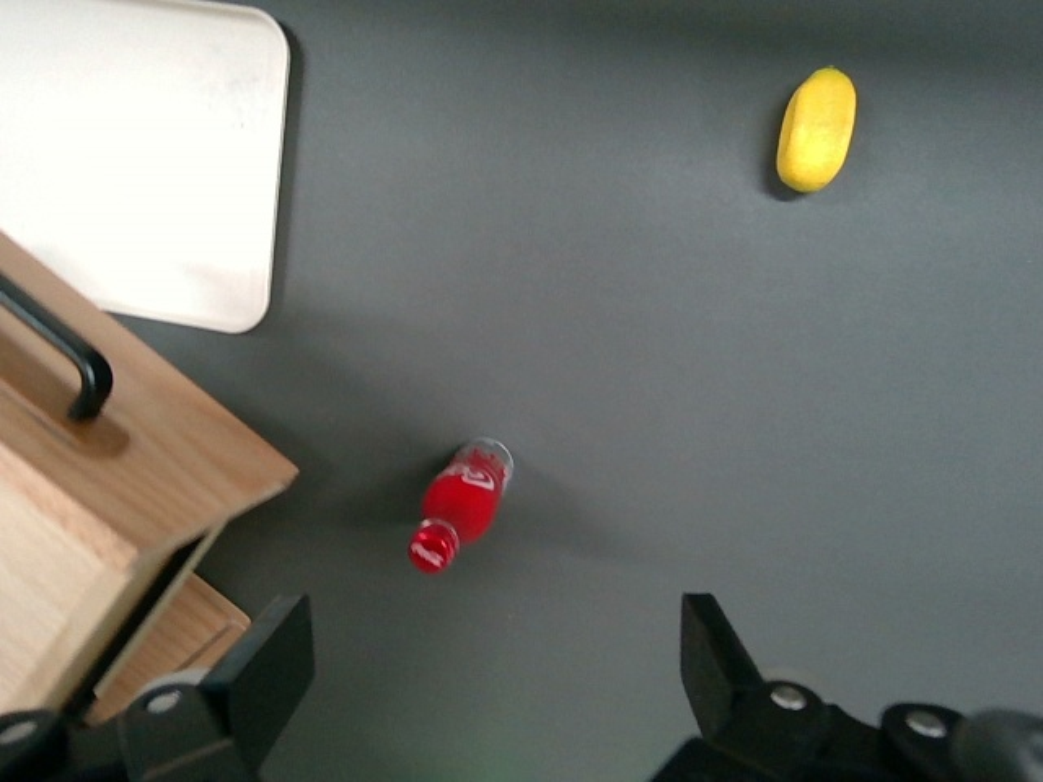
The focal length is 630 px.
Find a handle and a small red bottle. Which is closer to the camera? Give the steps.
Handle: pixel (95, 373), depth ≈ 29.4 cm
Small red bottle: pixel (462, 500), depth ≈ 44.1 cm
Depths: 29.4 < 44.1
Closer to the camera: handle
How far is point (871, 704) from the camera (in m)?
0.580
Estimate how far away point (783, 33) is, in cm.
48.7
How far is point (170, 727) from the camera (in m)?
0.093
